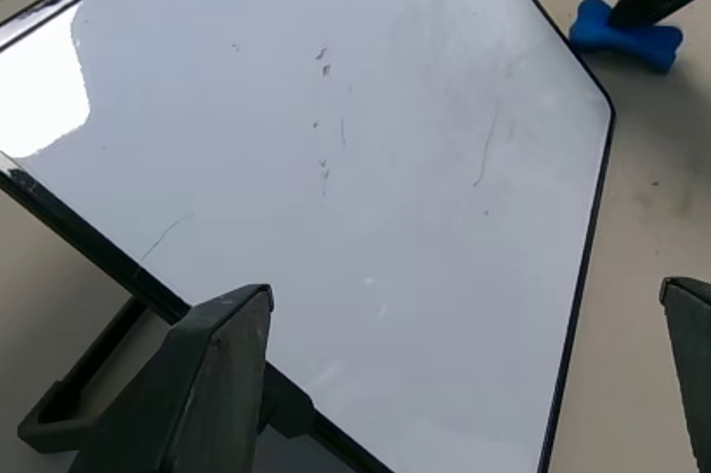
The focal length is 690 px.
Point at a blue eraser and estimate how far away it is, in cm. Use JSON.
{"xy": [625, 38], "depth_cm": 43.5}
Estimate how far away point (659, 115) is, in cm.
41.0
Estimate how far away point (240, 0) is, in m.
0.215
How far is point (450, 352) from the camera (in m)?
0.227
